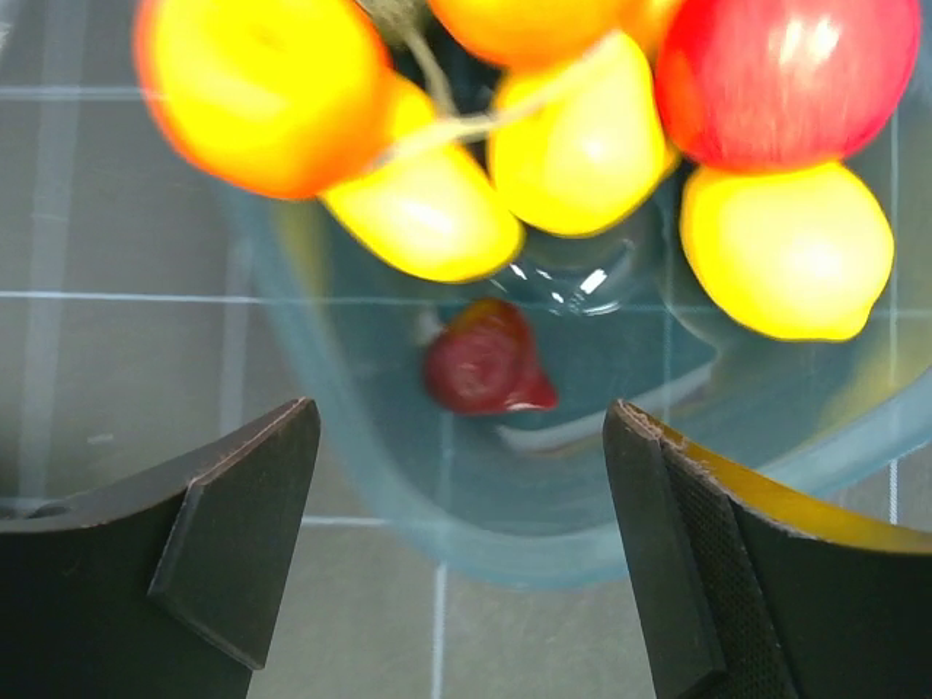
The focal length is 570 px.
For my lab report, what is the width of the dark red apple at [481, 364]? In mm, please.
46 mm.

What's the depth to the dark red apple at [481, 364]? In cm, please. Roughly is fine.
23 cm.

